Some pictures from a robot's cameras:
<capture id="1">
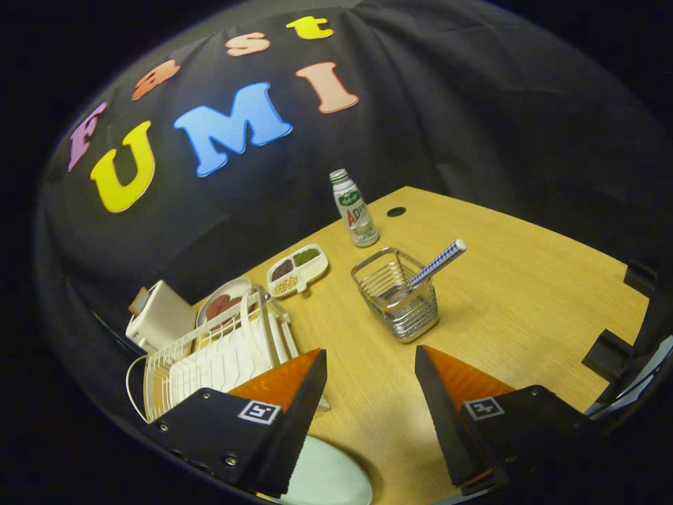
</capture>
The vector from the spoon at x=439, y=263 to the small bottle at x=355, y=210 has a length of 29.8 centimetres.
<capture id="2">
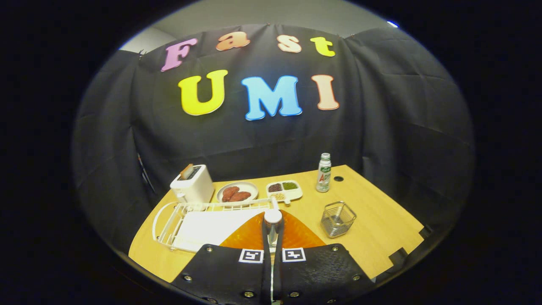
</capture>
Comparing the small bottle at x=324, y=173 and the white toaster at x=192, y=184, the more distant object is the small bottle.
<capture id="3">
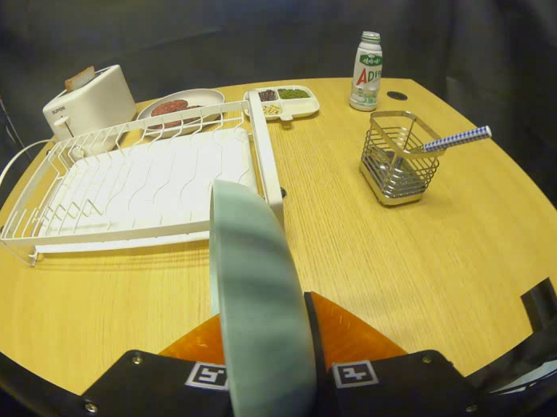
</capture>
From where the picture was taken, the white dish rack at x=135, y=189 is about 36.0 centimetres away.
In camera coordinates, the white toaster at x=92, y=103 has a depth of 36.6 centimetres.
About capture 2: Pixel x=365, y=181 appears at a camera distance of 64.2 centimetres.
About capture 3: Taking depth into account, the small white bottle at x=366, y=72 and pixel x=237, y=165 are 33.7 centimetres apart.
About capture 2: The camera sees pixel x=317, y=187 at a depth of 62.0 centimetres.
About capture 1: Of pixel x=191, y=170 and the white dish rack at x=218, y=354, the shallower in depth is the white dish rack at x=218, y=354.
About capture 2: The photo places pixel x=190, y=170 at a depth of 56.9 centimetres.
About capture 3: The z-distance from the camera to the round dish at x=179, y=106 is 54.7 centimetres.
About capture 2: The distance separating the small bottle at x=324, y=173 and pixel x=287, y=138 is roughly 40.3 centimetres.
